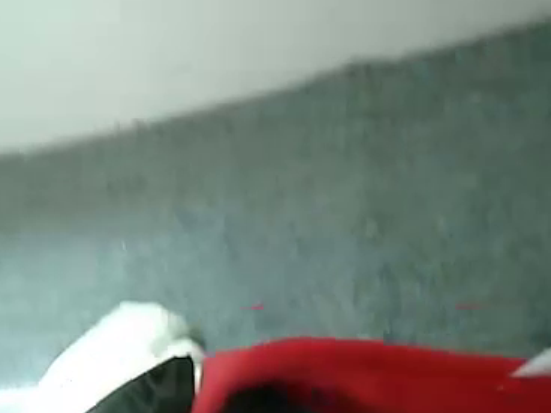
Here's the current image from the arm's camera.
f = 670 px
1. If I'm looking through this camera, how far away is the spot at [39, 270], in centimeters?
51.3cm
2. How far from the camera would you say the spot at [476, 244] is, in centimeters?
39.7cm
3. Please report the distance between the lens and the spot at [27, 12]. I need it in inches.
19.1in
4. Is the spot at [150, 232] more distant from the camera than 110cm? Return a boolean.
false
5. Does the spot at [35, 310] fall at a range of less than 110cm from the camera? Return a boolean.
true
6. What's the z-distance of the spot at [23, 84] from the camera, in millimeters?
538mm
